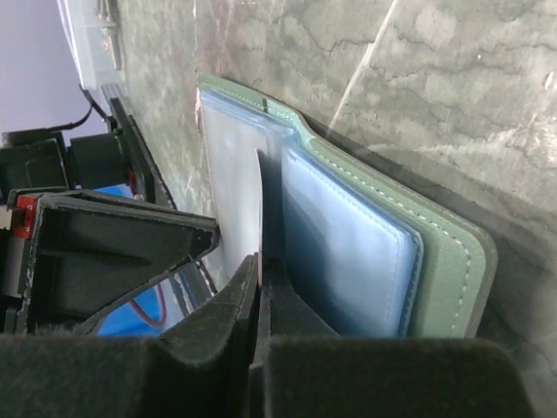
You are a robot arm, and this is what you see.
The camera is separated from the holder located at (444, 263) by 3.3 in.
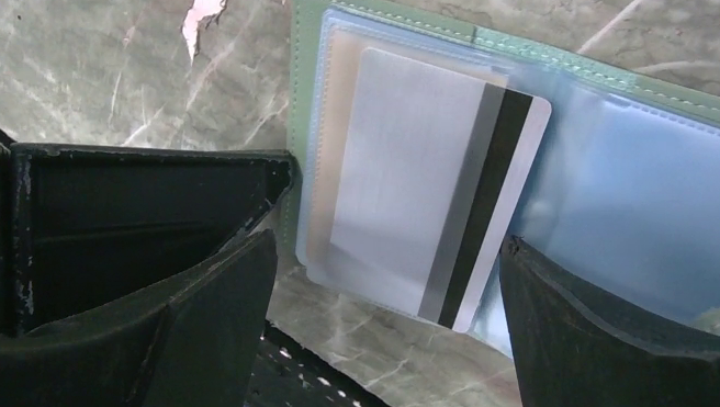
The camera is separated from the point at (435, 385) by 7.7 in.
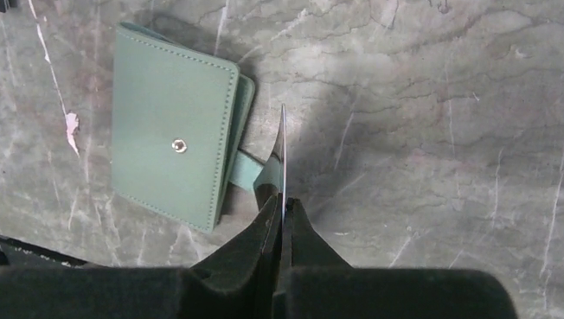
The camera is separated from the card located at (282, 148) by 7.7 in.
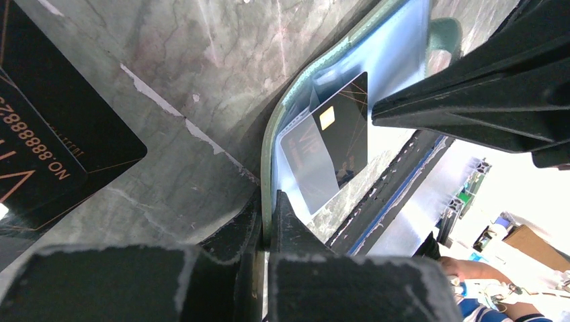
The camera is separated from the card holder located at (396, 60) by 6.2 in.
